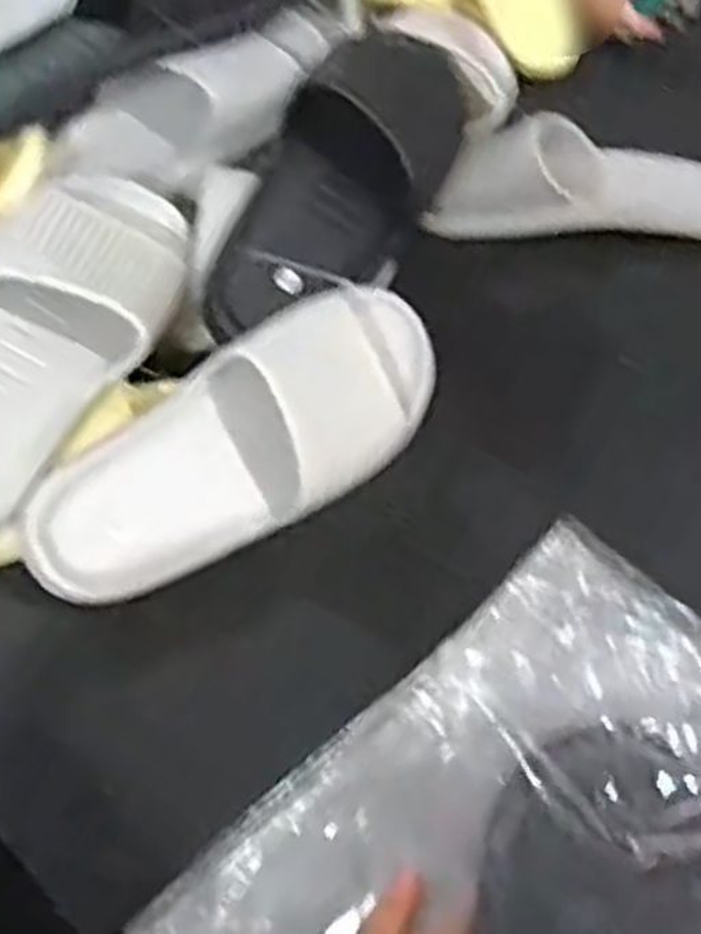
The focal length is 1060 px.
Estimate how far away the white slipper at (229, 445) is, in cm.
61.7
